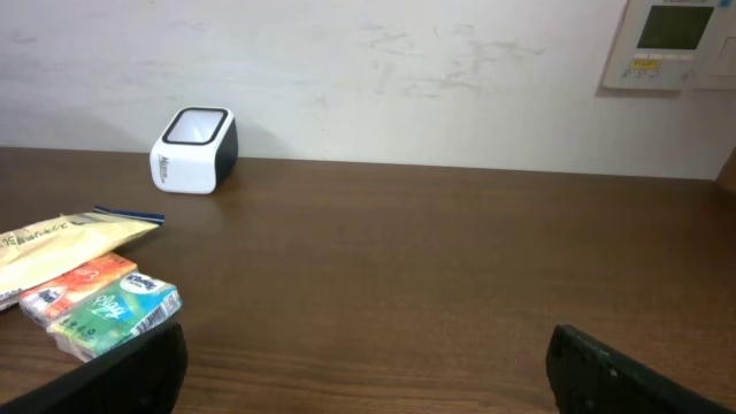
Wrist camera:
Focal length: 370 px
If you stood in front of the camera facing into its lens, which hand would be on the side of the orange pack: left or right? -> right
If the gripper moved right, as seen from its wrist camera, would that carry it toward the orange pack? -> no
